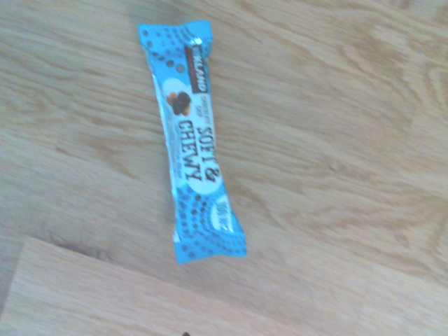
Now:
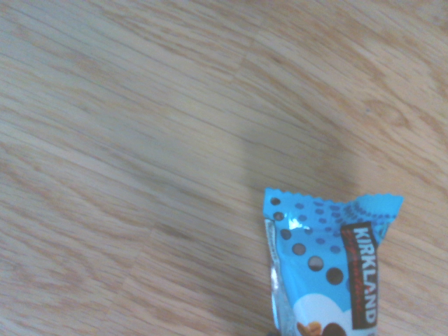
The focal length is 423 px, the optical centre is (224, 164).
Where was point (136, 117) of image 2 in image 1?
[66, 12]
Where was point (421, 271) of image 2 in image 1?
[242, 81]
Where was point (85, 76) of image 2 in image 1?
out of view
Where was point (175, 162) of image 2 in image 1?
[91, 34]
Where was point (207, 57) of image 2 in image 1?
out of view
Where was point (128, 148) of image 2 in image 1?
[63, 30]
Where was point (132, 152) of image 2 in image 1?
[66, 32]
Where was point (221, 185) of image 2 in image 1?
[120, 45]
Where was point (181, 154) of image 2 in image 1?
[94, 30]
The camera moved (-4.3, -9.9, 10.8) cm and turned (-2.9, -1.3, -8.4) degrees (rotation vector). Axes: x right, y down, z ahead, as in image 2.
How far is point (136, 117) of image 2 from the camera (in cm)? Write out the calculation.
Match in image 1: (66, 12)
Lens distortion: small
With the camera's turn undone = (66, 12) rotated by (2.9, 1.3, 8.4) degrees = (99, -33)
Disparity in y = -33 − 117 = -150 px
Pixels from centre = -33 − 164 = -197 px
Depth = (focal length × move down − pixels from centre × move ahead) ÷ disparity = (423 × (-9.9) − (-197) × 10.8) ÷ (-150) = (-4187.7 − (-2127.6)) ÷ (-150) = -2060.1 ÷ (-150) = 13.7 cm
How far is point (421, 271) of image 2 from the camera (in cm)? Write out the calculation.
Match in image 1: (242, 81)
Lens distortion: small
With the camera's turn undone = (242, 81) rotated by (2.9, 1.3, 8.4) degrees = (266, 63)
Disparity in y = 63 − 271 = -208 px
Pixels from centre = 63 − 164 = -101 px
Depth = (focal length × move down − pixels from centre × move ahead) ÷ disparity = (423 × (-9.9) − (-101) × 10.8) ÷ (-208) = (-4187.7 − (-1090.8)) ÷ (-208) = -3096.9 ÷ (-208) = 14.9 cm
